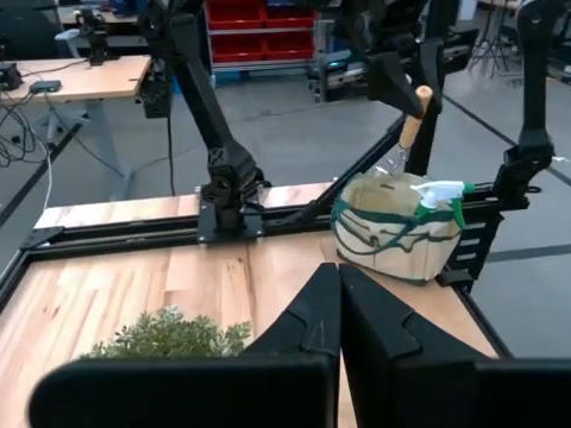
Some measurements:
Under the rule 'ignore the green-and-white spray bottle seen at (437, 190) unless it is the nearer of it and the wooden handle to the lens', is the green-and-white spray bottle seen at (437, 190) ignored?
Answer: Yes
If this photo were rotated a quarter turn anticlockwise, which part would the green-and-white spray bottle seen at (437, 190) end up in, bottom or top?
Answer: Top
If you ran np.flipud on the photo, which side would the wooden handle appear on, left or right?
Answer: Right
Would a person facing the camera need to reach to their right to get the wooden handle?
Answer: No
